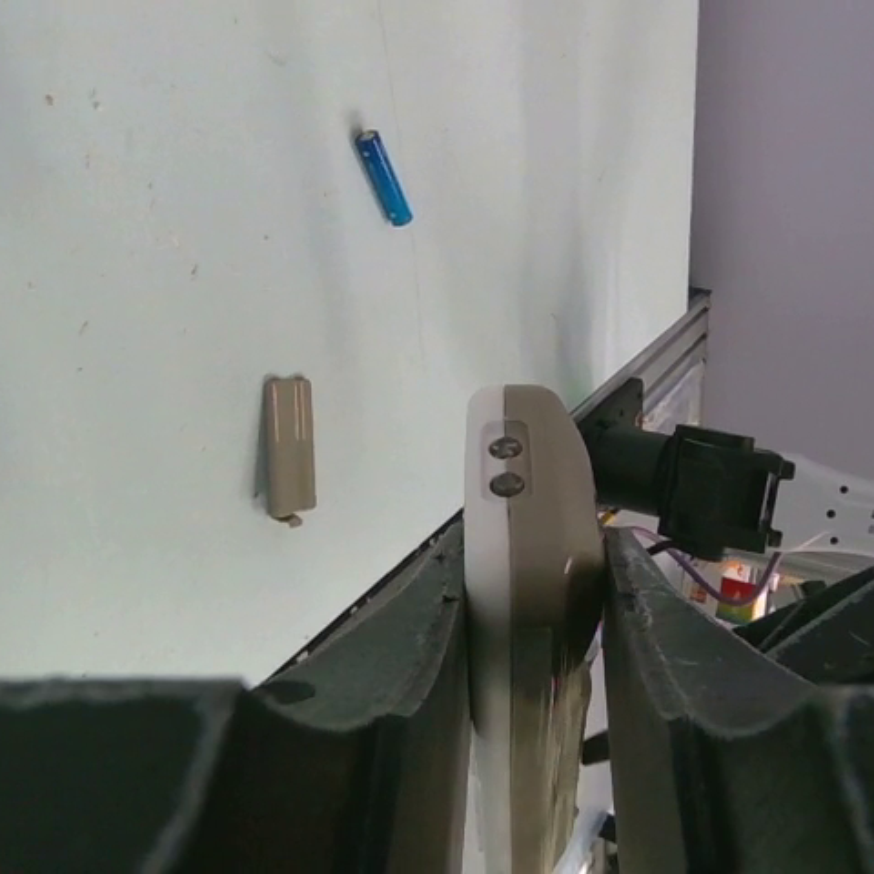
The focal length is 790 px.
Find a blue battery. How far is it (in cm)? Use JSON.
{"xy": [368, 144], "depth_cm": 33.1}
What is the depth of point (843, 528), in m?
0.52
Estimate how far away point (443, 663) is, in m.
0.09
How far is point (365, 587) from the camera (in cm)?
39.5
